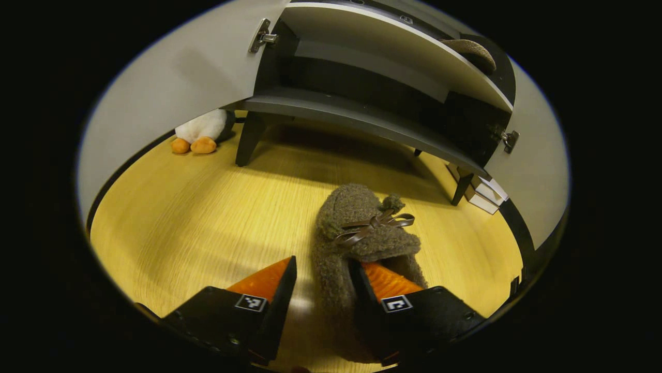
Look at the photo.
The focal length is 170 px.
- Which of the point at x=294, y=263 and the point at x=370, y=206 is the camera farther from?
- The point at x=370, y=206
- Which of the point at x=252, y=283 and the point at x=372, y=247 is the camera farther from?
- The point at x=372, y=247
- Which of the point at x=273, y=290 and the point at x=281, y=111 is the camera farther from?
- The point at x=281, y=111
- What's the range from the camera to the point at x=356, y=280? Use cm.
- 10.7 centimeters
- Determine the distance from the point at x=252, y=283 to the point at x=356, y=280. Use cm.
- 7.5 centimeters
